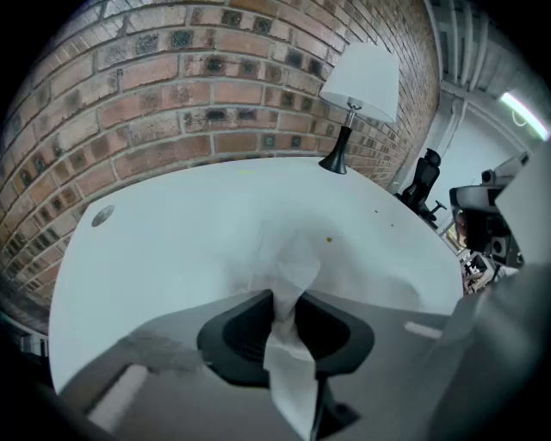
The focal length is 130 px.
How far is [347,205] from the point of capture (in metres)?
0.238

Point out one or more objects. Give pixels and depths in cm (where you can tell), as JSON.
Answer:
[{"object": "worktop", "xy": [172, 240], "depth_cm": 13.1}, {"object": "tissue", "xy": [291, 264]}]

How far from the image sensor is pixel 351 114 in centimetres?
26.8

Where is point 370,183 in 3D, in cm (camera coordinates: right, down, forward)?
(29.8, -13.4, 36.2)

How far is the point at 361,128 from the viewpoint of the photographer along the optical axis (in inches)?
18.67

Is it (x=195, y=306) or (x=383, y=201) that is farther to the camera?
(x=383, y=201)

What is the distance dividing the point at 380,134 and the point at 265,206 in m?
0.918

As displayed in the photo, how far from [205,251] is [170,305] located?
2.57 inches

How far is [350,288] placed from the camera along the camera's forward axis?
0.403 feet

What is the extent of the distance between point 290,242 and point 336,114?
0.513 m

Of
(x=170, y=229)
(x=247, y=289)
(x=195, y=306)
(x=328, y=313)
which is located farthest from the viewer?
(x=170, y=229)

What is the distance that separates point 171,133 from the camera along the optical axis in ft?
0.642

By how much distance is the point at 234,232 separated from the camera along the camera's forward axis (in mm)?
155

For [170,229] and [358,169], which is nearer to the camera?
[170,229]

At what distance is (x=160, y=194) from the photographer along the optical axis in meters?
0.186

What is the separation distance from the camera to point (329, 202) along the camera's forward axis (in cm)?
23.3

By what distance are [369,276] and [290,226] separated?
0.393ft

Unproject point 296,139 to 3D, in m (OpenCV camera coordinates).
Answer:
(0.057, -0.276, 0.370)
